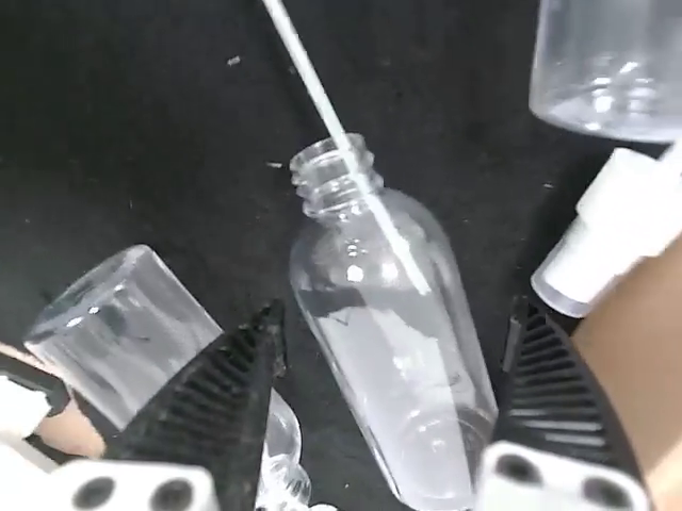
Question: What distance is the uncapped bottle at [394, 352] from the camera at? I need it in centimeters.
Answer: Depth: 12.0cm.

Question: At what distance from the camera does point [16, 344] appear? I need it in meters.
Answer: 0.175m from the camera.

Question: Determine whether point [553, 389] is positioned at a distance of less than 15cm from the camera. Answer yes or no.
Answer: Yes.

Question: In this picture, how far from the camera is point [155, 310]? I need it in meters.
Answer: It's roughly 0.134m from the lens.

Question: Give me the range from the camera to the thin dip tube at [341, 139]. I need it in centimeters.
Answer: Maybe 11.5cm.

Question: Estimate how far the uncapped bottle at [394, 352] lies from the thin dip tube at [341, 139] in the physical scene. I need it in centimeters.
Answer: Approximately 5.4cm.

